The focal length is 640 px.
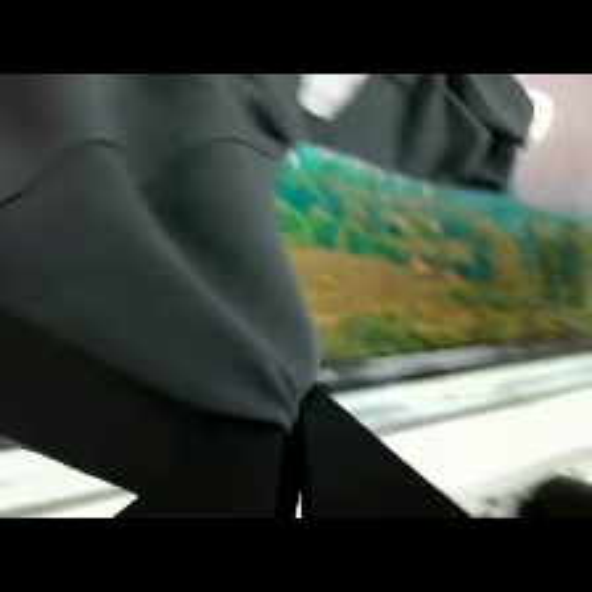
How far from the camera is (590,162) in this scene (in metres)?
0.61
